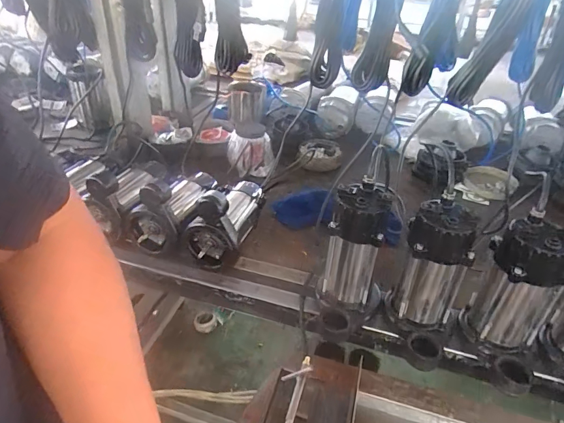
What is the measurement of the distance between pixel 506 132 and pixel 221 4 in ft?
3.70

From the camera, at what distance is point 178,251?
83.3cm

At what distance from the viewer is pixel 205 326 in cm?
160.7

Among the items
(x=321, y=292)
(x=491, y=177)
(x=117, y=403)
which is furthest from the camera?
(x=491, y=177)

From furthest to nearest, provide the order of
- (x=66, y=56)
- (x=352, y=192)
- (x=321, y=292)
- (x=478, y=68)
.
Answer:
(x=66, y=56), (x=478, y=68), (x=321, y=292), (x=352, y=192)

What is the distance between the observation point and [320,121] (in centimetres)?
129.2

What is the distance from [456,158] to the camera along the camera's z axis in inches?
44.59

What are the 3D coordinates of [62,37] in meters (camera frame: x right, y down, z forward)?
(-0.539, -0.427, 0.968)

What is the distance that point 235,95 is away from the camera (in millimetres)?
1206

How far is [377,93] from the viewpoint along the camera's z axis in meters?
1.36

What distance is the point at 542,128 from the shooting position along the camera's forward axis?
1139mm

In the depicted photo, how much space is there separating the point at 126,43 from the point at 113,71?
3.79 inches

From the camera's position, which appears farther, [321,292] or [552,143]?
[552,143]

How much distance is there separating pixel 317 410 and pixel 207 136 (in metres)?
0.86

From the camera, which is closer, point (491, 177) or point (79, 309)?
point (79, 309)

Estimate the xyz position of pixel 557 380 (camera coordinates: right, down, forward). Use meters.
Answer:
(0.433, 0.265, 0.620)

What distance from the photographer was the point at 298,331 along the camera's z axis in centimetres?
152.0

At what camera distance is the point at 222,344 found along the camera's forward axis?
1577mm

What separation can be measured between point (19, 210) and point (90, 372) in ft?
0.42

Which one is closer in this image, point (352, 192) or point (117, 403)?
point (117, 403)

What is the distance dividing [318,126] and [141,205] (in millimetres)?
709

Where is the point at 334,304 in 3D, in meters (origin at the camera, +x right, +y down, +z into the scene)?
(0.093, 0.165, 0.700)

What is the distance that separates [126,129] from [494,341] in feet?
3.25
